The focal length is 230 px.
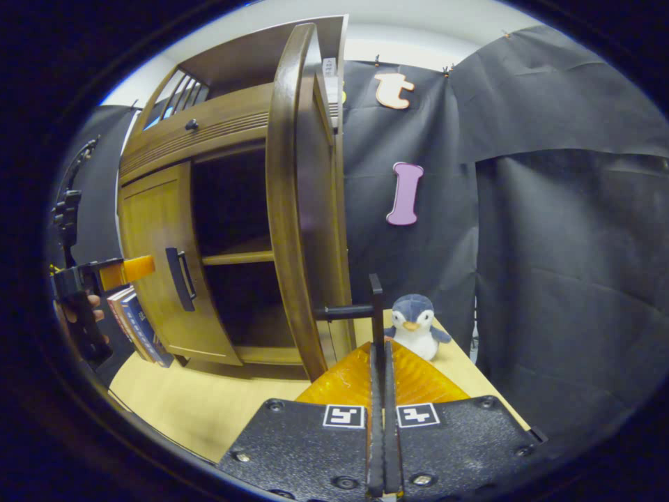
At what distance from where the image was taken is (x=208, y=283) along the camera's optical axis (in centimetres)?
41.9

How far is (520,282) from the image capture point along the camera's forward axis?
53.4 centimetres

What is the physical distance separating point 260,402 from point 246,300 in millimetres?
447

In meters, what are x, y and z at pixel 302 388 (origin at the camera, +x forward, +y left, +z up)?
(0.478, 0.102, -0.400)

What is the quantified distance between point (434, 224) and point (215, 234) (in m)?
0.912

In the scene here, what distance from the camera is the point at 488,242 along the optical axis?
76.3 cm

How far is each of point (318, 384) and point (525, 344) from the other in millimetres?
780

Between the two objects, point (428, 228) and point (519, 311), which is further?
point (428, 228)

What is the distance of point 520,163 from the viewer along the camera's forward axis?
1.516ft

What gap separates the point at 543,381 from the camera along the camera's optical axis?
1.127 ft

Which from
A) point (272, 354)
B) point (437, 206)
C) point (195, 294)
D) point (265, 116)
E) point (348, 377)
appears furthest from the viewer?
point (437, 206)

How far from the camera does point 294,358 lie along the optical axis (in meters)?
0.496

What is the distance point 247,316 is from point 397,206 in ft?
2.606

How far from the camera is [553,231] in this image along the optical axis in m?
0.387

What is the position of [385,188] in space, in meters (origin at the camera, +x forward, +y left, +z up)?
(0.944, -0.217, 0.317)

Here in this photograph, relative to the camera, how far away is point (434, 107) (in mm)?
820

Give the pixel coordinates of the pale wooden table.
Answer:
(194, 404)

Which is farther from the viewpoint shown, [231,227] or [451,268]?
[451,268]

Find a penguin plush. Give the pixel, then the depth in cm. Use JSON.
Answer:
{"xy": [414, 326], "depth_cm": 45.3}
